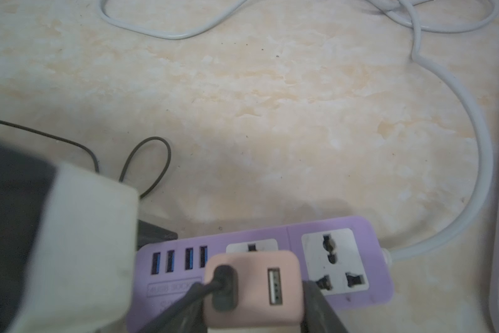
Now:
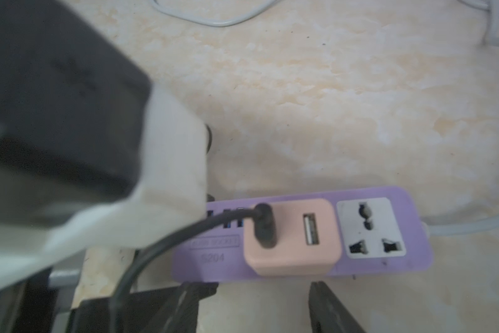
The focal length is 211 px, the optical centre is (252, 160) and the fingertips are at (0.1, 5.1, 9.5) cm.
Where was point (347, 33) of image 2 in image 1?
[298, 45]
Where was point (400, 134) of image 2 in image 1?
[349, 139]
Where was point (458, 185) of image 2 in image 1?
[399, 182]
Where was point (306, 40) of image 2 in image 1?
[261, 52]
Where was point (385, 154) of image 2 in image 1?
[337, 159]
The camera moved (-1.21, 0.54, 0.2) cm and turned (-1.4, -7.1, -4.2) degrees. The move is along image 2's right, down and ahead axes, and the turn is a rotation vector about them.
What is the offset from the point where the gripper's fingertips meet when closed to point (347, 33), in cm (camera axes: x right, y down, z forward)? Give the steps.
Match in image 1: (298, 45)
Lens distortion: small
With the camera's turn undone = (298, 45) rotated by (1.4, 7.1, 4.2) degrees = (336, 38)
Shift in x = 336 - 347 = -11 px
Pixels from centre = 336 - 252 = 84 px
Depth = (focal length * move right - pixels from centre * move ahead) / shift = (211 * (-1.21) - 84 * 0.2) / (-11) = (-255.31 - 16.8) / (-11) = -272.11 / (-11) = 24.7 cm
Right of the camera ≈ 11.1 cm
Down from the camera ≈ -13.9 cm
From the fingertips = (right, down, depth) - fingertips = (11.1, -13.9, 24.7) - (0.1, 5.1, 9.5) = (11.0, -19.0, 15.2) cm
Between the fingers? no
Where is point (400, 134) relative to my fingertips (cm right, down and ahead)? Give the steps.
Match in image 1: (349, 139)
Lens distortion: small
With the camera's turn undone = (349, 139) rotated by (1.4, 7.1, 4.2) degrees = (385, 141)
Shift in x = 385 - 400 = -15 px
Pixels from centre = 385 - 252 = 133 px
Depth = (focal length * move right - pixels from centre * move ahead) / shift = (211 * (-1.21) - 133 * 0.2) / (-15) = (-255.31 - 26.6) / (-15) = -281.91 / (-15) = 18.8 cm
Right of the camera = (x - centre x) * depth / focal length = (400 - 252) * 18.8 / 211 = 13.2 cm
Down from the camera = (y - centre y) * depth / focal length = (134 - 160) * 18.8 / 211 = -2.3 cm
From the fingertips = (right, down, depth) - fingertips = (13.2, -2.3, 18.8) - (0.1, 5.1, 9.5) = (13.1, -7.4, 9.3) cm
Between the fingers? no
